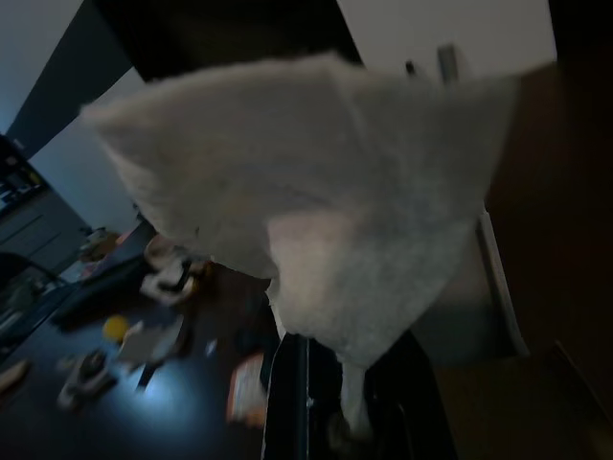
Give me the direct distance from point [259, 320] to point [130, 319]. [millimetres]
Point [259, 320] and point [130, 319] sit about 292 millimetres from each other.

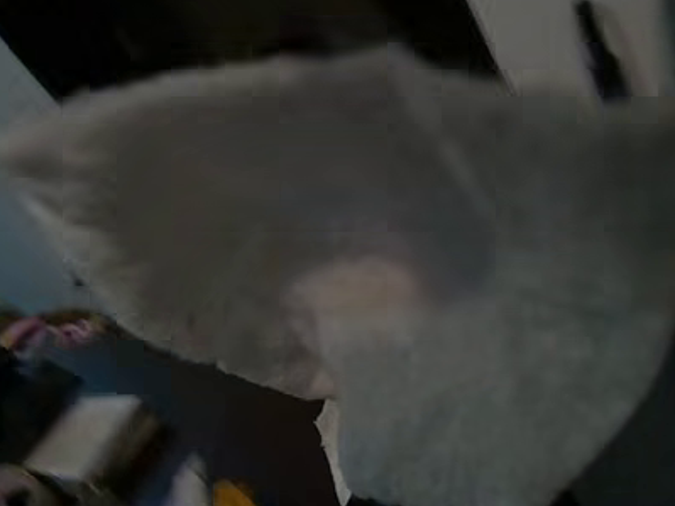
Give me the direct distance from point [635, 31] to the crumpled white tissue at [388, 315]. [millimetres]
Point [635, 31] and the crumpled white tissue at [388, 315] sit about 523 millimetres from each other.

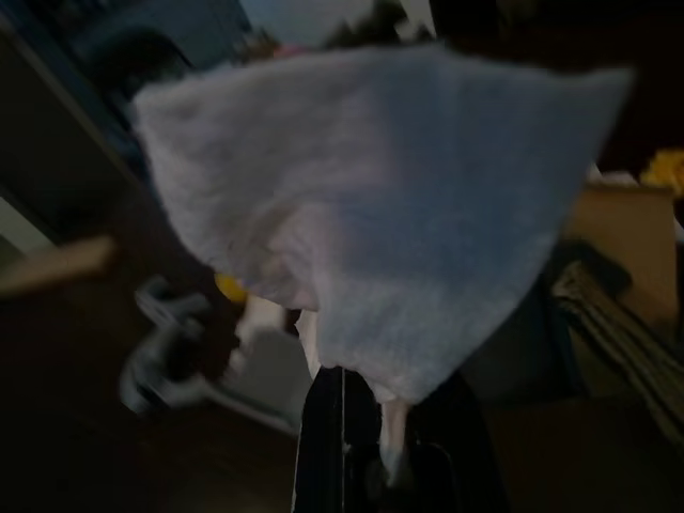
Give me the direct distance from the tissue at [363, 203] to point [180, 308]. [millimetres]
The tissue at [363, 203] and point [180, 308] sit about 299 millimetres from each other.

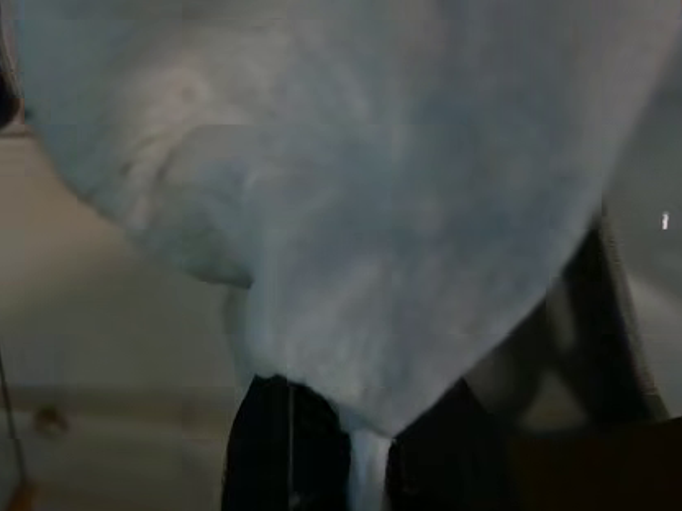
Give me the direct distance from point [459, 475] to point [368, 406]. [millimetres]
Point [459, 475] and point [368, 406] sit about 11 millimetres from each other.

